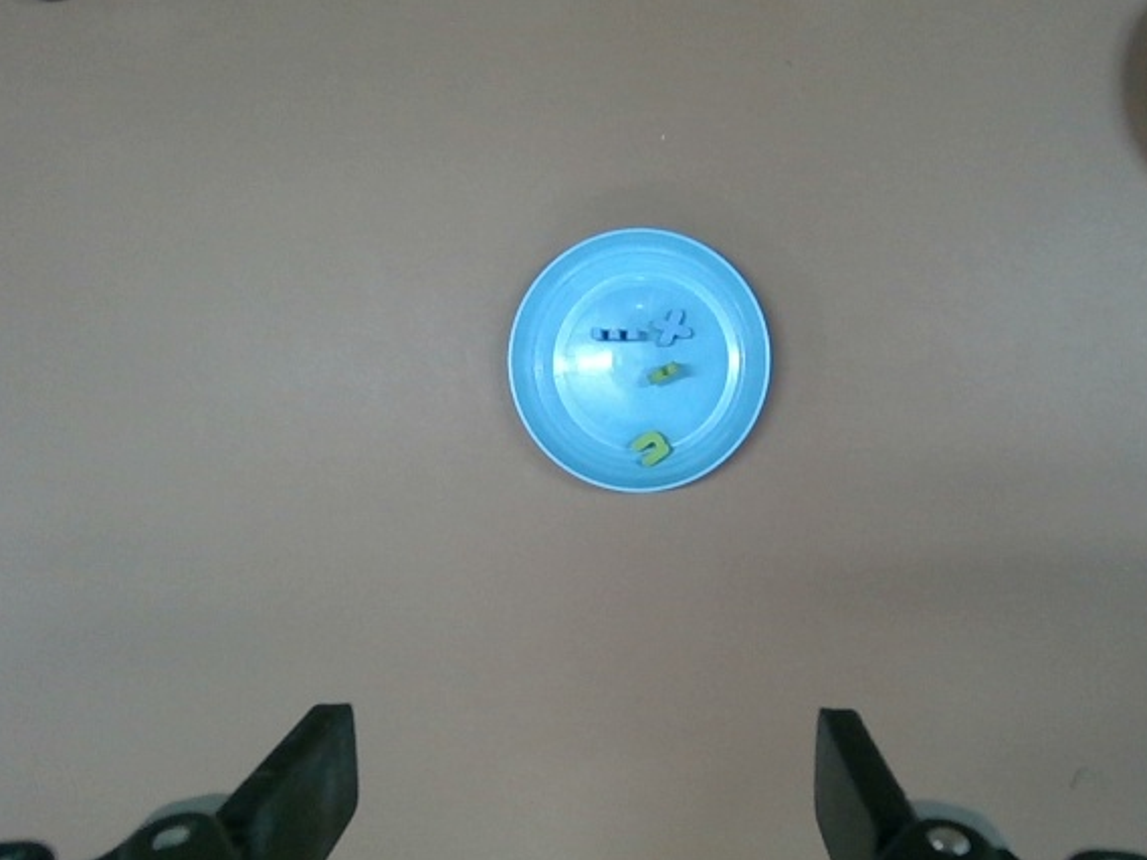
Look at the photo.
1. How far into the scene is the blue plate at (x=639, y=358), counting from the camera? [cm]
61.3
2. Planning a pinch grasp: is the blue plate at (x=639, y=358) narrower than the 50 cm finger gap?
Yep.
